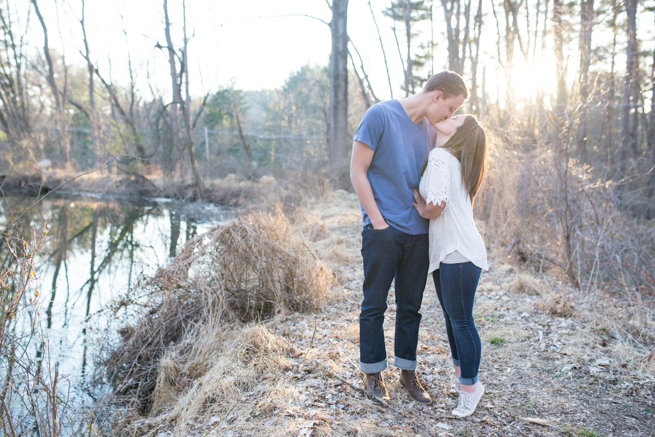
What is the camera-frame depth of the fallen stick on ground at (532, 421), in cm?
236.1
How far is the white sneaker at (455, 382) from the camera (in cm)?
264.1
